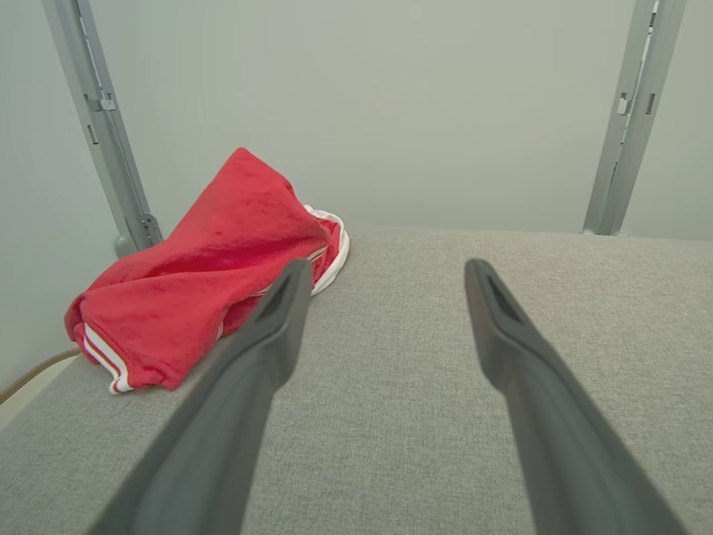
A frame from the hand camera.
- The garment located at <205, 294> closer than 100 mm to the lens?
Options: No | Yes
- No
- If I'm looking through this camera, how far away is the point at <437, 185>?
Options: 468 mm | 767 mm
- 767 mm
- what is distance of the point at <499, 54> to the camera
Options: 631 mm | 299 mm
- 631 mm
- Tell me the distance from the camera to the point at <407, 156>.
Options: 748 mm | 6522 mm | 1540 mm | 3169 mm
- 748 mm
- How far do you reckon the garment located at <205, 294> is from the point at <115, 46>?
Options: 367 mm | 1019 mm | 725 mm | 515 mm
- 725 mm
